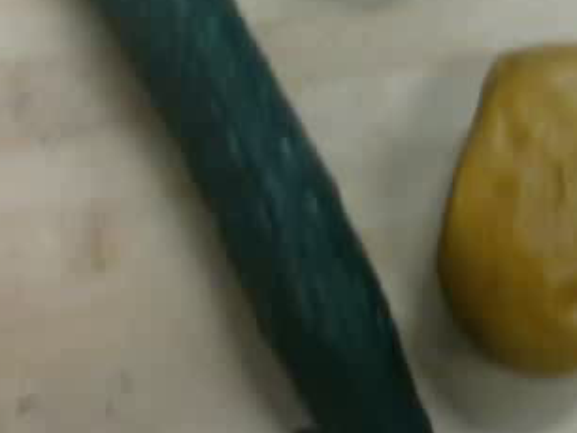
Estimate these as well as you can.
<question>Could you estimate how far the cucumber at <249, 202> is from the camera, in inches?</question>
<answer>12.1 in</answer>
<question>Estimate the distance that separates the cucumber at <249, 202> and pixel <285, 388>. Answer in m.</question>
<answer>0.058 m</answer>
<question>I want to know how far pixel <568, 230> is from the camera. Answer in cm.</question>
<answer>28.7 cm</answer>
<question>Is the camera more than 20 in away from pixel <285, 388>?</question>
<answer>no</answer>
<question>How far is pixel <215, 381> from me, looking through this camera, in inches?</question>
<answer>13.0 in</answer>
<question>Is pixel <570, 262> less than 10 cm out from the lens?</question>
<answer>no</answer>
